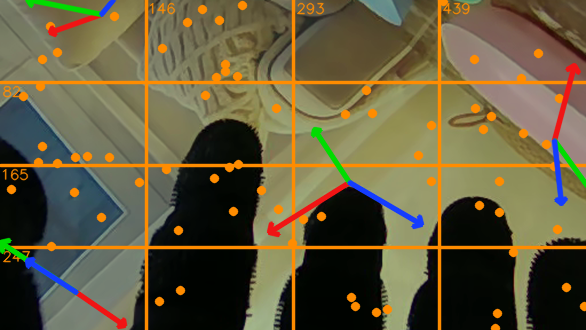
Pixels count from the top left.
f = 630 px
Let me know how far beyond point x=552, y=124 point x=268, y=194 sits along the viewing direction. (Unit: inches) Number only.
11.5
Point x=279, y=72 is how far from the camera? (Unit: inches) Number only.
26.5
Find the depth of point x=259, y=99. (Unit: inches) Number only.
26.6
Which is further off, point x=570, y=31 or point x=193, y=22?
point x=193, y=22
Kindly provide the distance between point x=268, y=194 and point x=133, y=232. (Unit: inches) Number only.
5.7
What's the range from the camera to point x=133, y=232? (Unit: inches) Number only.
25.6
